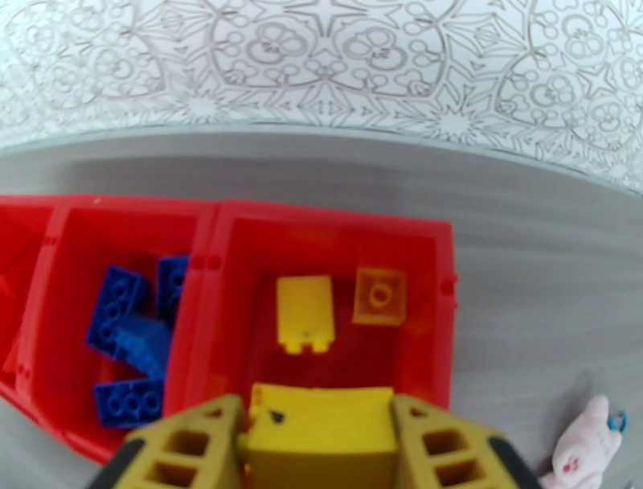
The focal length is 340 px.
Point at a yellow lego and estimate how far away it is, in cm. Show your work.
Location: (305, 313)
Opposite edges: (304, 275), (306, 346)
Apparent span = √((306 − 304)² + (346 − 275)²) = 71 px
Physical span ≈ 4.1 cm
Distance = focal length × physical span / apparent span = 340 × 4.1 / 71 = 19.6 cm
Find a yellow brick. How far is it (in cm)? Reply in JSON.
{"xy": [321, 438], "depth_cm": 7.2}
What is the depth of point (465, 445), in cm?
6.1
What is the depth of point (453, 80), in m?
0.234
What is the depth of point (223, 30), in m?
0.212
